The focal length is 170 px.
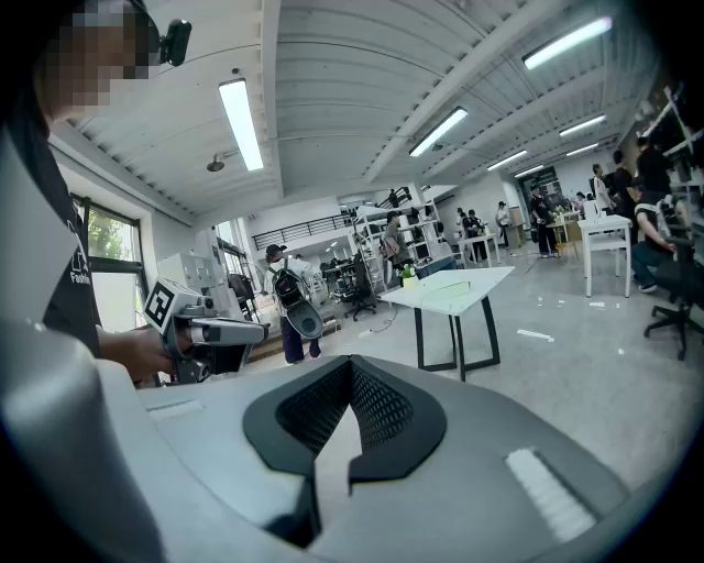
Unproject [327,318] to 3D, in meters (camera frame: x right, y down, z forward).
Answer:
(-0.487, 0.822, 3.104)

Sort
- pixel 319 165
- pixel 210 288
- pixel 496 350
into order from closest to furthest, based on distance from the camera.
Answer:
pixel 496 350 < pixel 210 288 < pixel 319 165

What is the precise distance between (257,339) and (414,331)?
2104 millimetres

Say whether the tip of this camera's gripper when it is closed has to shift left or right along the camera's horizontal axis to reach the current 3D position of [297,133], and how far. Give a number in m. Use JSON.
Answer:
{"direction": "left", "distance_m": 0.719}

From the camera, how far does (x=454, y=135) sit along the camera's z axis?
7.879ft

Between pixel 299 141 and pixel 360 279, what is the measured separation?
253.0cm

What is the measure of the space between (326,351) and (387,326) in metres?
0.964

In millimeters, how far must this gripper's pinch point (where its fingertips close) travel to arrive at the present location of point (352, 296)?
3091

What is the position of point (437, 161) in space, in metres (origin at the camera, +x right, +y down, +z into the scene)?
(2.136, -2.894, 3.450)

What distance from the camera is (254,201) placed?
9.195 ft

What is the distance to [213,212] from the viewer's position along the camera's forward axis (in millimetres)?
2616

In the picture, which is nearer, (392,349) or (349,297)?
(392,349)

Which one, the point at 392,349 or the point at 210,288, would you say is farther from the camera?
the point at 210,288

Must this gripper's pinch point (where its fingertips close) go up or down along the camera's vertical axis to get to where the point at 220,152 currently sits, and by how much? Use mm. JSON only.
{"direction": "up", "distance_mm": 1588}

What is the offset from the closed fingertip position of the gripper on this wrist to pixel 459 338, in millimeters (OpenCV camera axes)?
(624, 311, 728)

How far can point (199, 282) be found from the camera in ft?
6.134

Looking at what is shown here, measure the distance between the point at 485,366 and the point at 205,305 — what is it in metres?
1.668

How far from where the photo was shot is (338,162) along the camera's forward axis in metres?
2.716

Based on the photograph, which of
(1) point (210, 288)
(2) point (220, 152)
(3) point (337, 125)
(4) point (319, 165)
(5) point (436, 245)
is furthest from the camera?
(5) point (436, 245)

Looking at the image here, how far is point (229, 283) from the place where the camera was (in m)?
3.751

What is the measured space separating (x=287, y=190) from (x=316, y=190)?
0.589 meters

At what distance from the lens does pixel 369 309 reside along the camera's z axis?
10.705ft

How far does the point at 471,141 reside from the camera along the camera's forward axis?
2.561 metres

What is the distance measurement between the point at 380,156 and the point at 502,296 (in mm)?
3167

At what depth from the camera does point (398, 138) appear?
86.15 inches

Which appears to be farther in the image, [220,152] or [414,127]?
[414,127]

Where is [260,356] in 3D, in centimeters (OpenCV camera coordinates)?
(-159.9, 140.9, 249.1)
